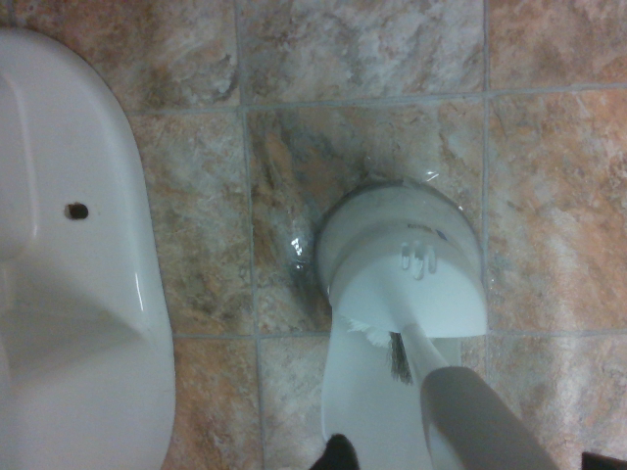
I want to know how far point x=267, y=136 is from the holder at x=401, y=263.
0.217 m

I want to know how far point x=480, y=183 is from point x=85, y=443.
0.368 m

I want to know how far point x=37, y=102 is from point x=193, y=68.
0.133 m

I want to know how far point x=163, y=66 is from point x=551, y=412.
0.445 m

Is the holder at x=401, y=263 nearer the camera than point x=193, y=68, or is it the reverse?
the holder at x=401, y=263

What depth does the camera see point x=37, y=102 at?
0.503 m

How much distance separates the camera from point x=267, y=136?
0.507 m

